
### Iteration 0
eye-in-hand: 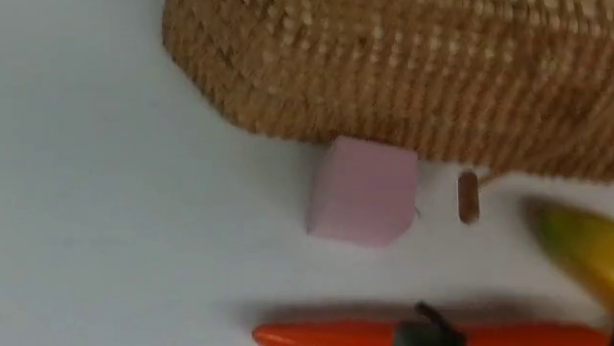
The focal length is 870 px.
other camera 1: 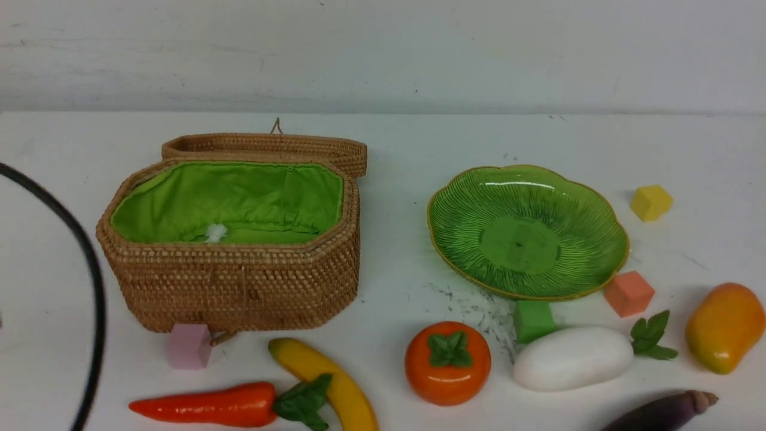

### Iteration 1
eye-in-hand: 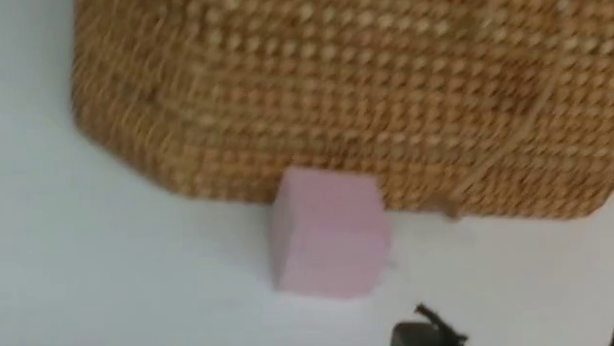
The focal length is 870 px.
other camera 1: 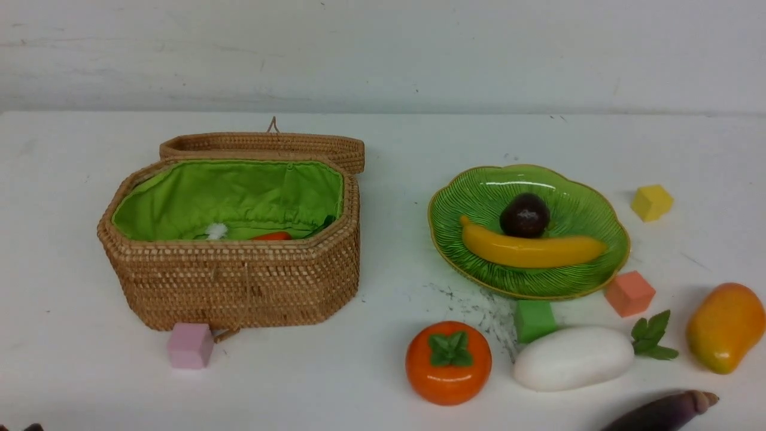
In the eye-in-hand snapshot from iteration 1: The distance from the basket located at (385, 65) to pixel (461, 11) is 0.032 m.
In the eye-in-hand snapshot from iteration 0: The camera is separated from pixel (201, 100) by 0.396 m.
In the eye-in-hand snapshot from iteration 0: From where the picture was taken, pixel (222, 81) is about 0.372 m away.
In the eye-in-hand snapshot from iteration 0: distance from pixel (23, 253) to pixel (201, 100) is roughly 0.109 m
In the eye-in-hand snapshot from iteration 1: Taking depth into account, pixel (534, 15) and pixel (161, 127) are 0.140 m apart.
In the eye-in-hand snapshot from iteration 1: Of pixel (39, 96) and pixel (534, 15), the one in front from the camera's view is pixel (534, 15).
